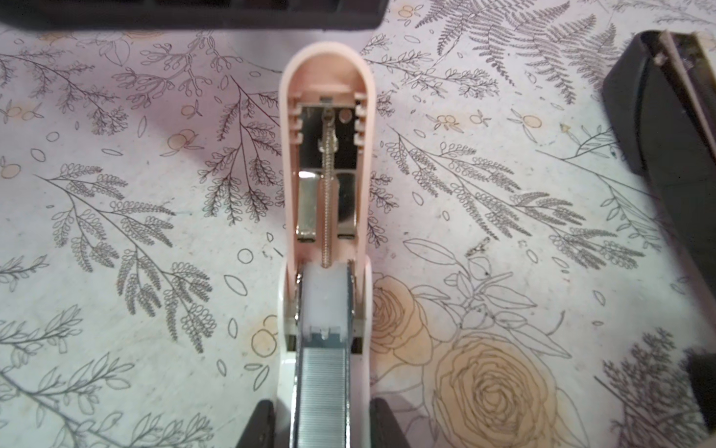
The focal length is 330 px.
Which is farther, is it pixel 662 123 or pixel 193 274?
pixel 662 123

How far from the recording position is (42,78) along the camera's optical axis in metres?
0.165

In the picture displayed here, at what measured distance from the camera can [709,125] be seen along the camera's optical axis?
5.45 inches

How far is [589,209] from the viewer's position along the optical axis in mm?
150

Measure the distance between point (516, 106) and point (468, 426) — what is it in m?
0.146

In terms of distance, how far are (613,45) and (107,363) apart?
298 mm

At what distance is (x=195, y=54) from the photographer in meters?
0.184

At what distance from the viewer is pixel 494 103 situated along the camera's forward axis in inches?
7.11

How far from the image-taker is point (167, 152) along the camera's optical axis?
14.6 cm

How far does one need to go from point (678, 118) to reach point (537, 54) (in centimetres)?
8.4

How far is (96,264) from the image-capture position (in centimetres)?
11.5

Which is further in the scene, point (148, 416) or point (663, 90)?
point (663, 90)

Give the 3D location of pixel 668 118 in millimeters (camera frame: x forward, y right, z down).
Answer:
(150, 125, -40)

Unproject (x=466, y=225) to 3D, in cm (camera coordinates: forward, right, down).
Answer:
(14.0, 4.3, 0.1)

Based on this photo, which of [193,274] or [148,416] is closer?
[148,416]

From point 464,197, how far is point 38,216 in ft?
0.587

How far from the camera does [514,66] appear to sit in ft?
0.652
